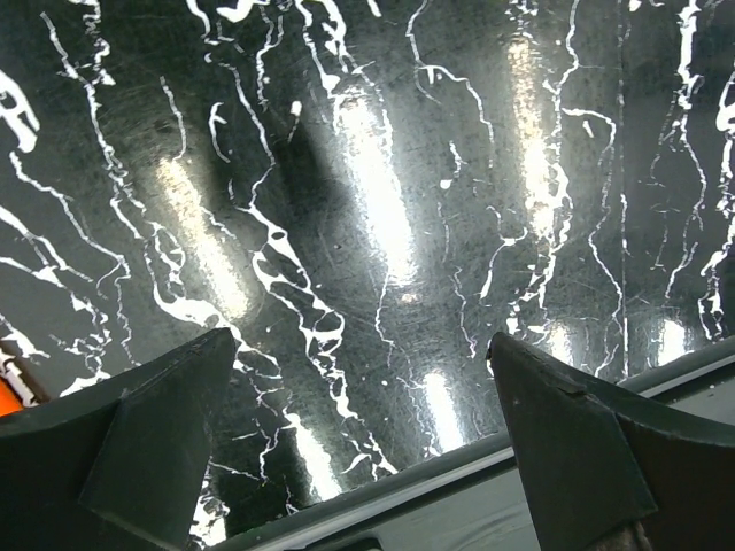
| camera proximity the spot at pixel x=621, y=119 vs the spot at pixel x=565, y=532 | spot at pixel x=565, y=532 |
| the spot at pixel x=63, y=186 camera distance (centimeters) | 21.0 |
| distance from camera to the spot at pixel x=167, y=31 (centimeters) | 19.6 |
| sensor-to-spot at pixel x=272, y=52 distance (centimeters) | 20.8 |
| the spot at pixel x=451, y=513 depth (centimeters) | 35.6 |
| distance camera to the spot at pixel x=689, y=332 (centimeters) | 34.1 |
